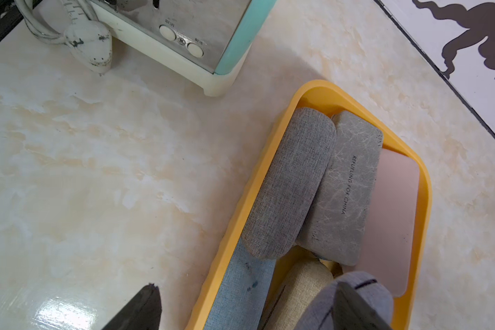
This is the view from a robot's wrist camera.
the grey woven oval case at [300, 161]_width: 52 mm
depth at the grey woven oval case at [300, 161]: 239 mm
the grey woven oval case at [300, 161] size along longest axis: 157 mm
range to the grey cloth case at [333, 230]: 248 mm
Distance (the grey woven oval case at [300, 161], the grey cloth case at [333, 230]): 78 mm
